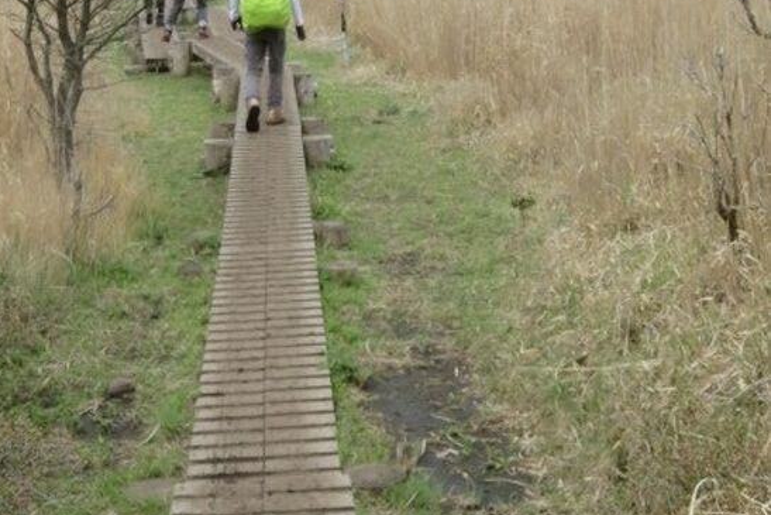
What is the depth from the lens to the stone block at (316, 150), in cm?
820.3
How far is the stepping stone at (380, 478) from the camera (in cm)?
389.3
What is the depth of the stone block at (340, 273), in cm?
594.5
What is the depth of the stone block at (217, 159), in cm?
812.5
